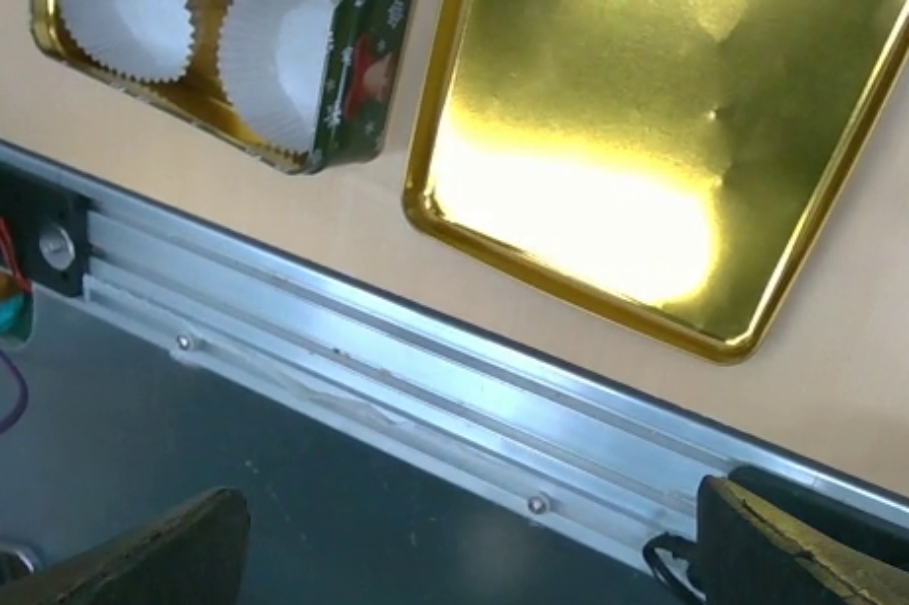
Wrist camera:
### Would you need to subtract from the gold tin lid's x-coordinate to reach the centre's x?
Yes

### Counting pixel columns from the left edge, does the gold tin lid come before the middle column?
No

